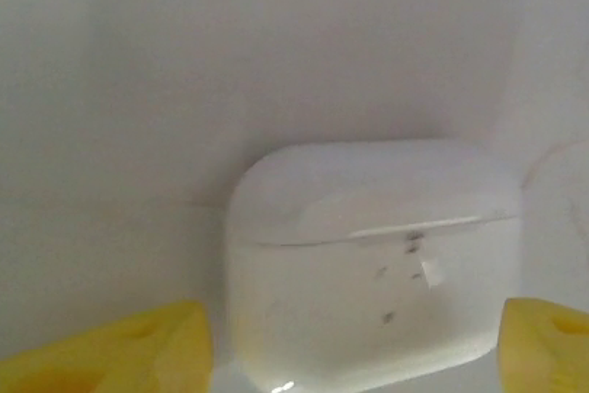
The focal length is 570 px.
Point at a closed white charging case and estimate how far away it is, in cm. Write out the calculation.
Pixel: (374, 270)
Opposite edges: (369, 143), (379, 386)
Span in pixels = √((379 − 369)² + (386 − 143)²) = 243 px
True span ≈ 4.6 cm
Distance from the camera = focal length × true span ÷ span in pixels = 570 × 4.6 ÷ 243 = 10.8 cm
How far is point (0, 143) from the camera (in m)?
0.087
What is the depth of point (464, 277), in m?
0.113
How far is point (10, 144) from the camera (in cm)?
8.8
